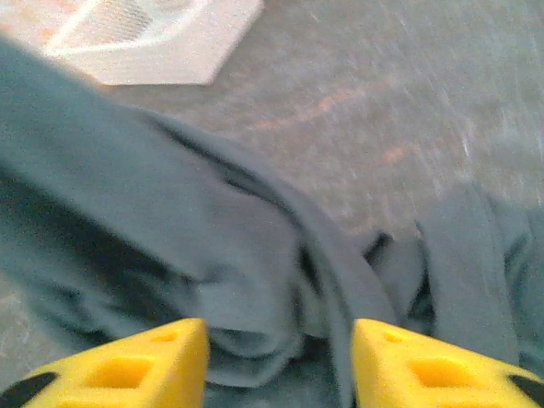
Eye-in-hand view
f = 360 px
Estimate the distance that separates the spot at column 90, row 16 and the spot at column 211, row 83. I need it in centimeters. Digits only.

31.7

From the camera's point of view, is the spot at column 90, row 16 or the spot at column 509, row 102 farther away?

spot at column 90, row 16

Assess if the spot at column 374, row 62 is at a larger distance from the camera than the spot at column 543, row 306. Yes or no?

yes

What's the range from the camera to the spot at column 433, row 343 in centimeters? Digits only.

7.5

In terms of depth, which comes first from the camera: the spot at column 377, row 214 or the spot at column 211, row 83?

spot at column 377, row 214

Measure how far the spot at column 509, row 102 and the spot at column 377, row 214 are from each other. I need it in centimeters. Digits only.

15.6

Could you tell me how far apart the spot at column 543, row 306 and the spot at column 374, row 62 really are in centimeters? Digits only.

30.6

